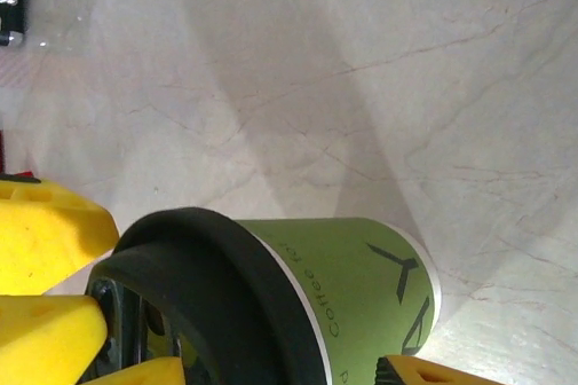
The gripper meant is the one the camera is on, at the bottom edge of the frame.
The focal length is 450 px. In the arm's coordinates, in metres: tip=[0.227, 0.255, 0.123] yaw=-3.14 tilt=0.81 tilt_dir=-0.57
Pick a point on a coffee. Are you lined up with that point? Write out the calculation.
Coffee: pixel (371, 290)
Going straight down, the gripper lands at: (308, 367)
Gap right in the image ≈ -0.007 m (measured parallel to the ground, though from here the point appears right of the landing spot)
Gap up in the image ≈ 0.009 m
Image right, in the arm's axes = (cos(yaw), sin(yaw)) = (cos(-3.14), sin(-3.14)) = (-1.000, -0.002)
Image up, in the arm's axes = (-sin(yaw), cos(yaw)) = (0.002, -1.000)
Move = gap right × image right + gap up × image up = -0.007 × (-1.000, -0.002) + 0.009 × (0.002, -1.000) = (0.007, -0.009) m
Goal = tip + move = (0.227, 0.255) + (0.007, -0.009) = (0.234, 0.246) m
Distance to move = √(0.007² + (-0.009)²) = 0.011 m
Lined up (within 0.02 m)? 0.011 < 0.02, so yes
